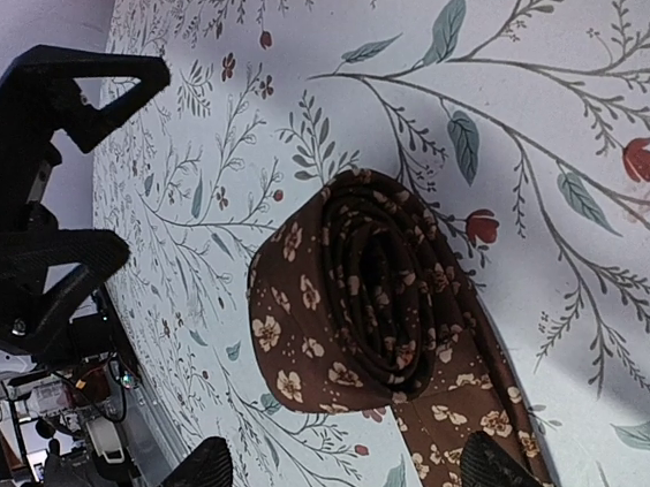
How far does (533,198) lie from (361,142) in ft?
0.23

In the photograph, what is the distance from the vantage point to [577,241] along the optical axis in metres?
0.09

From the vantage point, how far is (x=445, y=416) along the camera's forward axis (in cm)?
12.2

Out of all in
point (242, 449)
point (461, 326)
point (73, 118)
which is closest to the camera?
point (461, 326)

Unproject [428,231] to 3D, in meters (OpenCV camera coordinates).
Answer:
(0.034, -0.004, 0.126)

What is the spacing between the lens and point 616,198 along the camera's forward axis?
84mm

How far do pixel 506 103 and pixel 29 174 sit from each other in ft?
0.67

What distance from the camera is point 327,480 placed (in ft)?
0.64

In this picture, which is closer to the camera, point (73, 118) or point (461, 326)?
point (461, 326)

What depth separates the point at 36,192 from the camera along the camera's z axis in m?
0.17

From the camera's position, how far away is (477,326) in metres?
0.12

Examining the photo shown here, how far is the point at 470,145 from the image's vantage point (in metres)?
0.11

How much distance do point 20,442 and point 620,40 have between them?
4.19 meters

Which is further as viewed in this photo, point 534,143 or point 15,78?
point 15,78

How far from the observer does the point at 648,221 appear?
0.08m

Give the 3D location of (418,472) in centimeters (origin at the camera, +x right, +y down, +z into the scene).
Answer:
(3.8, 9.5, 14.1)

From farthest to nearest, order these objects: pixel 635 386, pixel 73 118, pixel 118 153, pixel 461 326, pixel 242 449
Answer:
pixel 118 153
pixel 242 449
pixel 73 118
pixel 461 326
pixel 635 386

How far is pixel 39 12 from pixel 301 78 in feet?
1.78

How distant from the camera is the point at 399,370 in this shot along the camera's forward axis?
103 mm

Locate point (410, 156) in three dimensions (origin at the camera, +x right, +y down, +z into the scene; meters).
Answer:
(0.029, -0.030, 0.131)

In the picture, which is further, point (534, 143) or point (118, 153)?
point (118, 153)

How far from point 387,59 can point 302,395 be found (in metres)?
0.12

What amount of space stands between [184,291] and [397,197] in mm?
226
